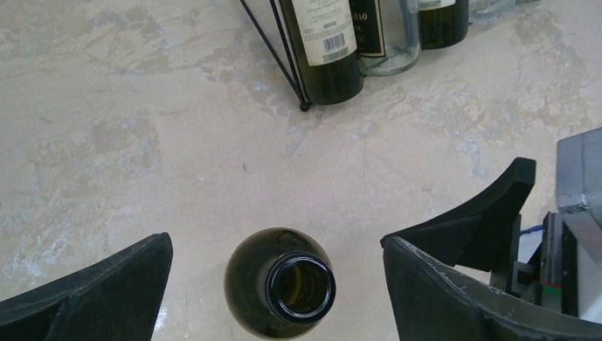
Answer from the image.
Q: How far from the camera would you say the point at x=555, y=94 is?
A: 0.541 metres
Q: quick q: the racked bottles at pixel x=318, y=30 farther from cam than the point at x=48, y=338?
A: yes
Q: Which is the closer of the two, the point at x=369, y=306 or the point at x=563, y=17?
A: the point at x=369, y=306
